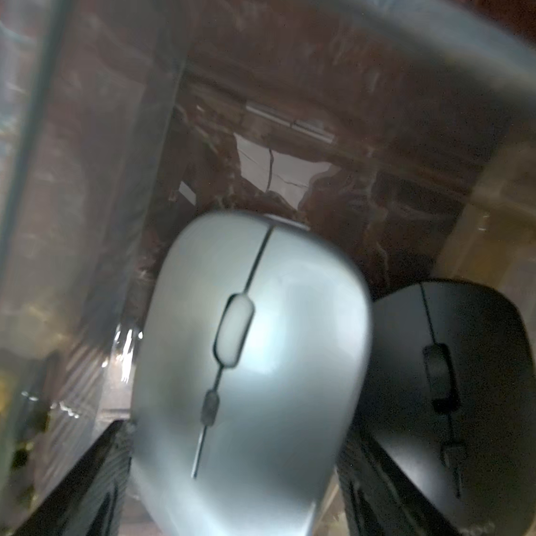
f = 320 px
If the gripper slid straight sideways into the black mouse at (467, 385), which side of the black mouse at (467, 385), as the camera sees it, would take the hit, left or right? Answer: left
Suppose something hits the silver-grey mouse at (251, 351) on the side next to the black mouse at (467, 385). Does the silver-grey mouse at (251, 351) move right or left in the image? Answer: left
